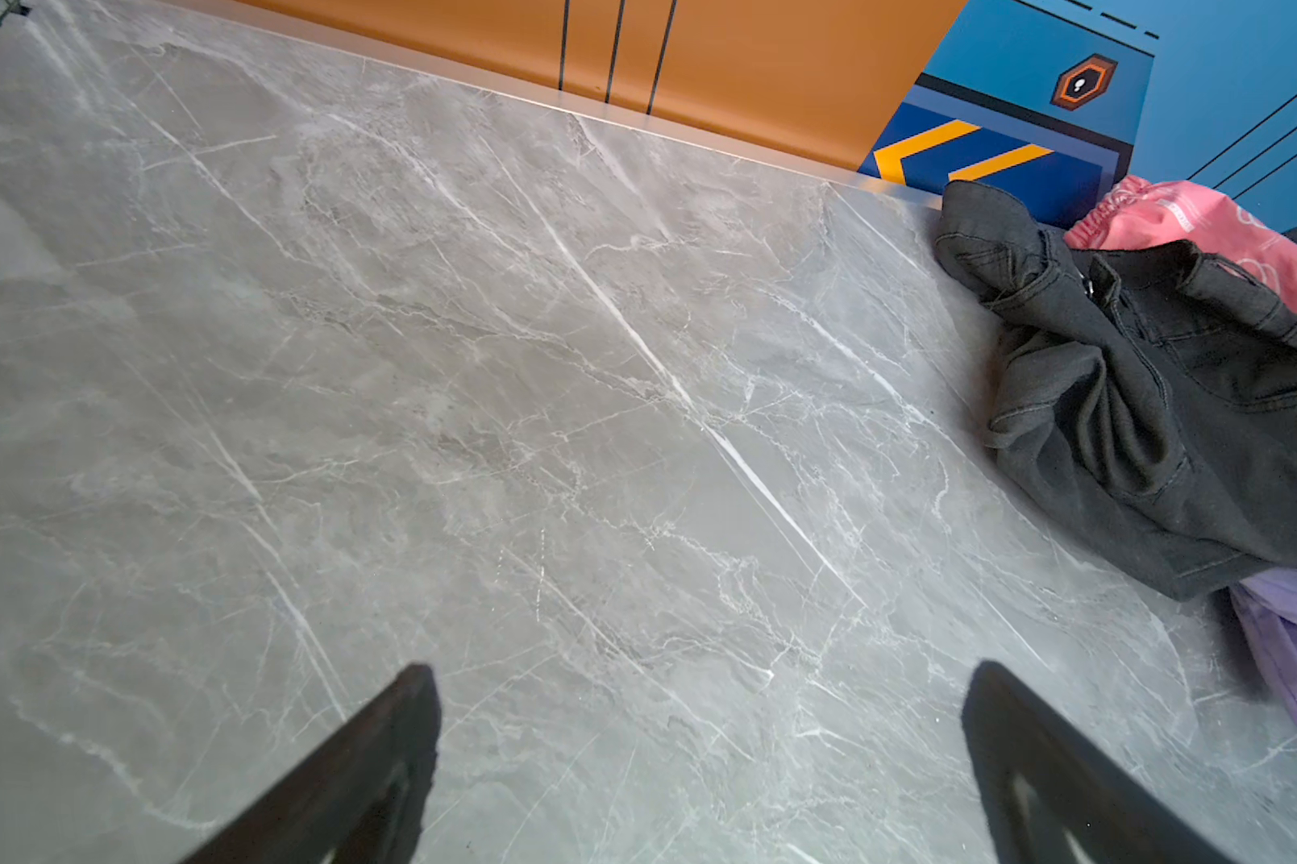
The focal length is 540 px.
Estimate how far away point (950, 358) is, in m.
0.416
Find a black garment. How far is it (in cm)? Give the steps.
Position in the image: (1207, 433)
Endpoints: (1083, 537), (1261, 285)
Span in the image = sqrt((1261 - 1083)^2 + (537 - 285)^2) = 309 px
Real span: about 19.6 cm
Distance from the camera = focal length * real span / span in the image = 540 * 19.6 / 309 = 34.3 cm
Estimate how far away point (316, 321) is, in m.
0.285
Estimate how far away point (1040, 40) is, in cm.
41.6
